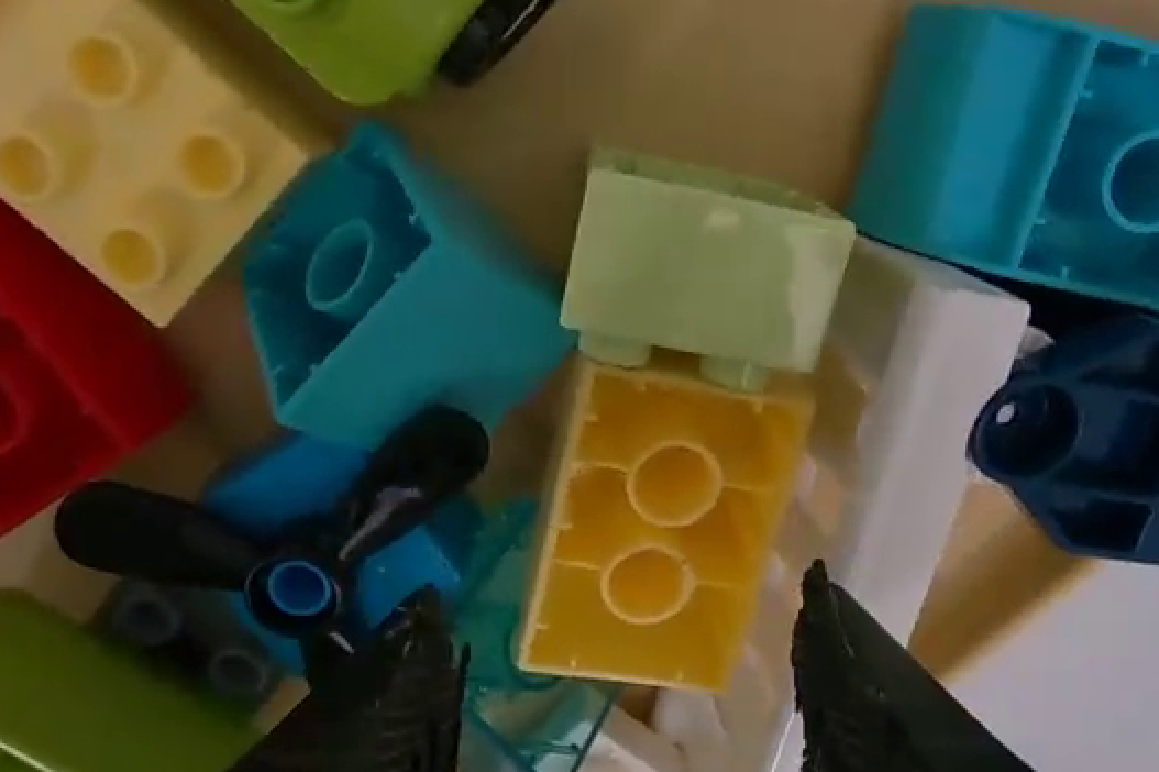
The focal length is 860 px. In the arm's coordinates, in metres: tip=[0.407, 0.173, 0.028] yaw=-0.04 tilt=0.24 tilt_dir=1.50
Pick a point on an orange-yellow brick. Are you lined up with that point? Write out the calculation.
Orange-yellow brick: at (647, 594)
Where the gripper would land: (609, 557)
Offset right in the picture ≈ 0.005 m
Offset up in the picture ≈ -0.006 m
Picture right, in the arm's axes = (cos(yaw), sin(yaw)) = (cos(-0.04), sin(-0.04)) = (0.999, -0.040)
Picture up, in the arm's axes = (-sin(yaw), cos(yaw)) = (0.040, 0.999)
Move = offset right × picture right + offset up × picture up = 0.005 × (0.999, -0.040) + (-0.006) × (0.040, 0.999) = (0.005, -0.006) m
Goal = tip + move = (0.407, 0.173) + (0.005, -0.006) = (0.412, 0.167) m
Length of the move = √(0.005² + (-0.006)²) = 0.008 m
Lined up (within 0.02 m)? 0.008 < 0.02, so yes
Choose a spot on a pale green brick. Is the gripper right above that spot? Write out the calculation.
Pale green brick: at (709, 262)
Where the gripper would land: (609, 557)
Offset right in the picture ≈ 0.011 m
Offset up in the picture ≈ 0.040 m
Picture right, in the arm's axes = (cos(yaw), sin(yaw)) = (cos(-0.04), sin(-0.04)) = (0.999, -0.040)
Picture up, in the arm's axes = (-sin(yaw), cos(yaw)) = (0.040, 0.999)
Move = offset right × picture right + offset up × picture up = 0.011 × (0.999, -0.040) + 0.040 × (0.040, 0.999) = (0.013, 0.040) m
Goal = tip + move = (0.407, 0.173) + (0.013, 0.040) = (0.420, 0.213) m
Length of the move = √(0.013² + 0.040²) = 0.042 m
Lined up (within 0.02 m)? 0.042 ≥ 0.02, so no
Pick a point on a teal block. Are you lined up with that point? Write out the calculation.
Teal block: at (390, 284)
Where the gripper would land: (609, 557)
Offset right in the picture ≈ -0.027 m
Offset up in the picture ≈ 0.036 m
Picture right, in the arm's axes = (cos(yaw), sin(yaw)) = (cos(-0.04), sin(-0.04)) = (0.999, -0.040)
Picture up, in the arm's axes = (-sin(yaw), cos(yaw)) = (0.040, 0.999)
Move = offset right × picture right + offset up × picture up = -0.027 × (0.999, -0.040) + 0.036 × (0.040, 0.999) = (-0.026, 0.037) m
Goal = tip + move = (0.407, 0.173) + (-0.026, 0.037) = (0.381, 0.210) m
Length of the move = √((-0.026)² + 0.037²) = 0.045 m
Lined up (within 0.02 m)? 0.045 ≥ 0.02, so no
